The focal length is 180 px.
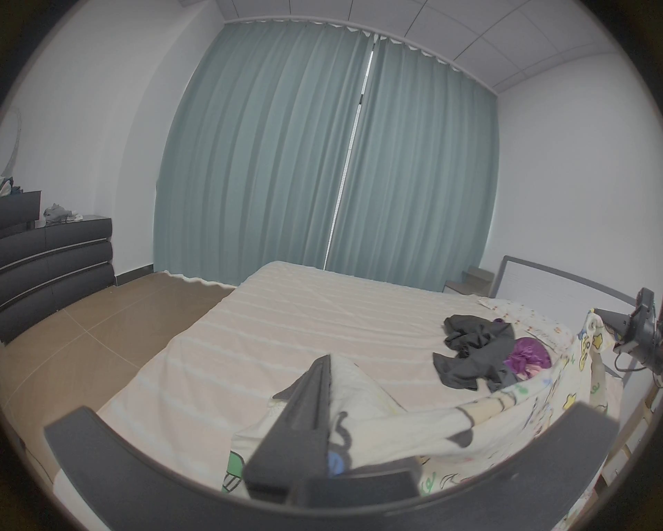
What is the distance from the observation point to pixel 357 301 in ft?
2.566

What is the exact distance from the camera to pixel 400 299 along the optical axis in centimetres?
92.3

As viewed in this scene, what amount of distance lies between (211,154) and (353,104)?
125.7cm

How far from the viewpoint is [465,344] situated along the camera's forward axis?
18.10 inches

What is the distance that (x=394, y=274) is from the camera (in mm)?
1534

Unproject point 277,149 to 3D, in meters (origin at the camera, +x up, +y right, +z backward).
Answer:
(0.914, -0.421, -1.234)

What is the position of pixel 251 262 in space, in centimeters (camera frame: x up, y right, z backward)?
(2.6, -67.3, -144.9)

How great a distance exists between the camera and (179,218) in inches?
51.41

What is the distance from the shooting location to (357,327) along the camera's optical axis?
0.566 m

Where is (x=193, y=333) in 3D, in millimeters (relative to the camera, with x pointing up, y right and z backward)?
(-166, -333, -355)

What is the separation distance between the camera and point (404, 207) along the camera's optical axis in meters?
1.409

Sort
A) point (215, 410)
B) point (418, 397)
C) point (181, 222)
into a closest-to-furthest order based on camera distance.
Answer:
point (215, 410)
point (418, 397)
point (181, 222)

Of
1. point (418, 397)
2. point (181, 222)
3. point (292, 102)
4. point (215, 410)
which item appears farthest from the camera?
point (181, 222)

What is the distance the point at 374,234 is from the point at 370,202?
0.262 metres

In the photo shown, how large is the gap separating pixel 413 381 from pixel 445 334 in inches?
14.11

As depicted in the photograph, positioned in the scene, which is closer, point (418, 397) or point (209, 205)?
point (418, 397)

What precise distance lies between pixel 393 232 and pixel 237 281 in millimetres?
1445

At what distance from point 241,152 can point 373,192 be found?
1.130 metres

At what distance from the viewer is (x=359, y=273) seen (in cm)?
150.3

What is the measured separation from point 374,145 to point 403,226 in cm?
72.4

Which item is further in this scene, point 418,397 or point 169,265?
point 169,265

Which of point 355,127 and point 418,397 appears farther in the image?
point 355,127

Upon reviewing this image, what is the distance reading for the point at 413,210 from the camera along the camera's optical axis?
55.99 inches
